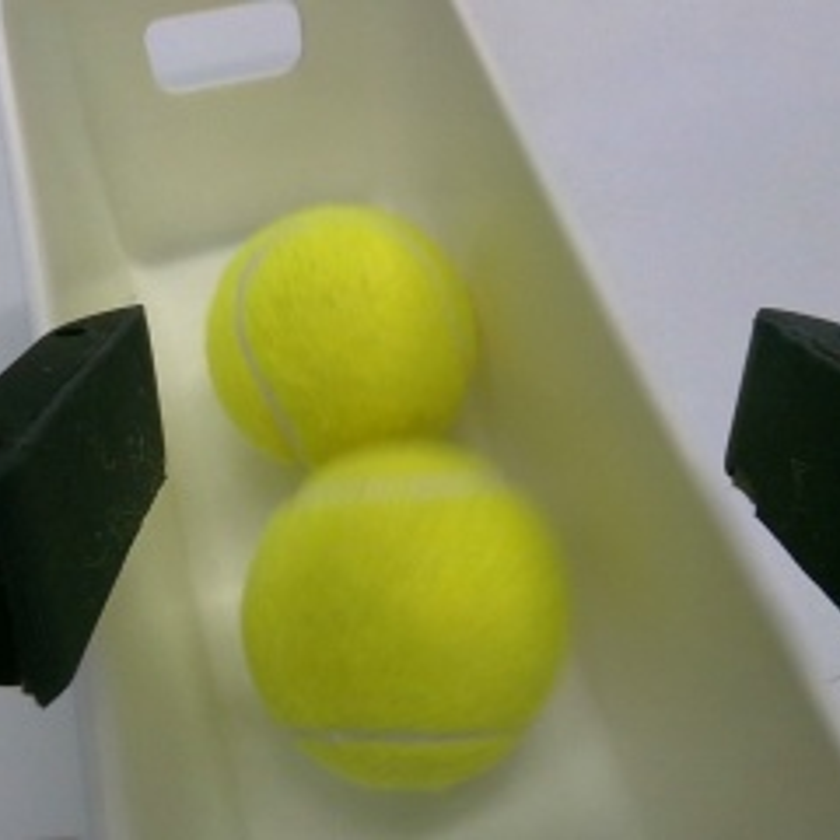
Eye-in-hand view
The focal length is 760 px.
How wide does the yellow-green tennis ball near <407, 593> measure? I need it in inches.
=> Approximately 2.5 inches.
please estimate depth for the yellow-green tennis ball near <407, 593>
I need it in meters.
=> Roughly 0.139 meters from the viewpoint.
